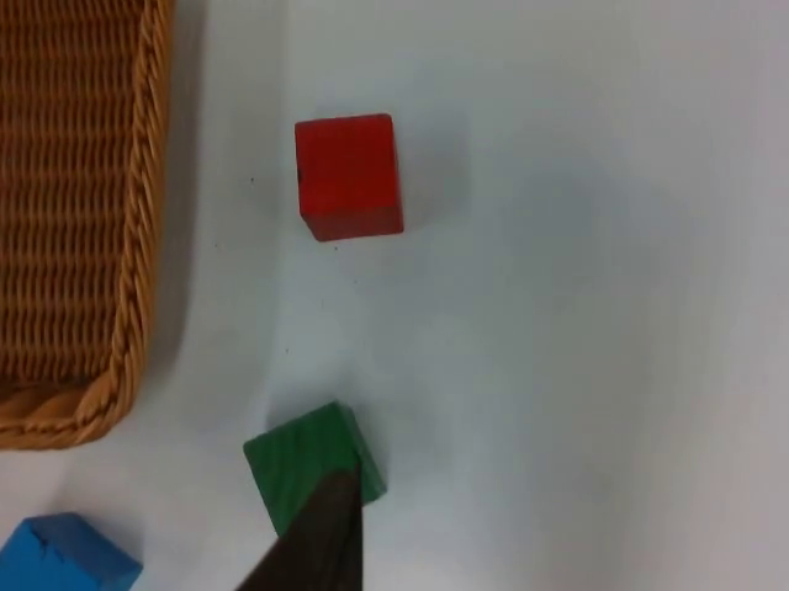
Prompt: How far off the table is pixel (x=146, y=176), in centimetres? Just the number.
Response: 6.5

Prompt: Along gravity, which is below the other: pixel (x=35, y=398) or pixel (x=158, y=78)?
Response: pixel (x=35, y=398)

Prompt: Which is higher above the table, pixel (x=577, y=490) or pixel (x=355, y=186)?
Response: pixel (x=355, y=186)

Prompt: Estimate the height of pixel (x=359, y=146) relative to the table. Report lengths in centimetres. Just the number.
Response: 5.0

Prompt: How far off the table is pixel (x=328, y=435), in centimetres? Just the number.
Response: 5.0

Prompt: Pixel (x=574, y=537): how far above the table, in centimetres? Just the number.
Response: 0.0

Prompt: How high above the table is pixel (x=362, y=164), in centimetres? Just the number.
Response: 5.0

